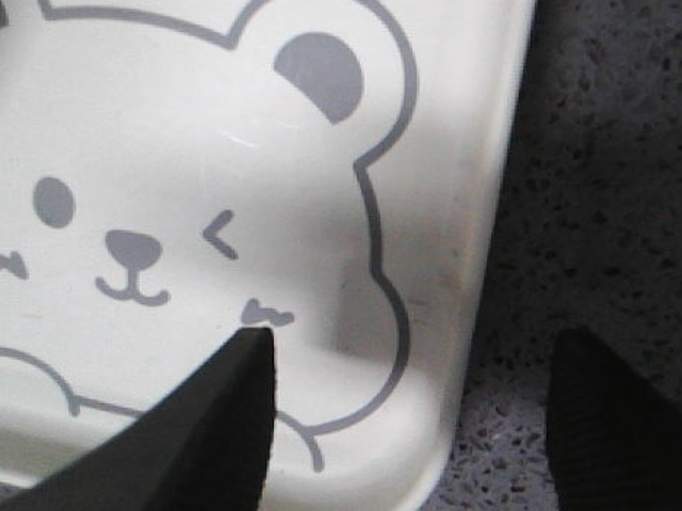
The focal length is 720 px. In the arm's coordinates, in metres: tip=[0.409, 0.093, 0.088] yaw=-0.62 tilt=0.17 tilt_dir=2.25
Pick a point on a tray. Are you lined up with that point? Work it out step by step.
Tray: pixel (171, 66)
Spot straight below the gripper: (432, 328)
Error right in the picture ≈ -0.050 m
Error up in the picture ≈ 0.048 m
Picture right, in the arm's axes = (cos(yaw), sin(yaw)) = (cos(-0.62), sin(-0.62)) = (0.814, -0.581)
Picture up, in the arm's axes = (-sin(yaw), cos(yaw)) = (0.581, 0.814)
Move = error right * picture right + error up * picture up = -0.050 * (0.814, -0.581) + 0.048 * (0.581, 0.814) = (-0.013, 0.068) m
Goal = tip + move = (0.409, 0.093) + (-0.013, 0.068) = (0.396, 0.161) m
Distance to move = sqrt((-0.013)^2 + 0.068^2) = 0.069 m
Lined up (within 0.02 m)? 0.069 >= 0.02, so no
